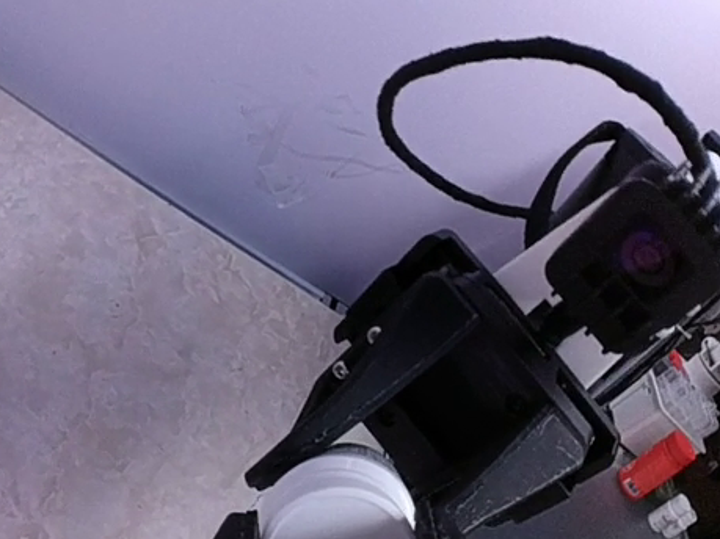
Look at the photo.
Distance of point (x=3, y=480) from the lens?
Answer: Approx. 269 mm.
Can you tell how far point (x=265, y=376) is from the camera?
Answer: Approx. 470 mm.
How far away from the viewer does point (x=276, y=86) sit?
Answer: Approx. 574 mm.
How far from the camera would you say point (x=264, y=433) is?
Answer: Approx. 425 mm.
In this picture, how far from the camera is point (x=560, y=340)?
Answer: Approx. 173 mm.
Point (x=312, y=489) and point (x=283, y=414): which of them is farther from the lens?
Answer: Point (x=283, y=414).
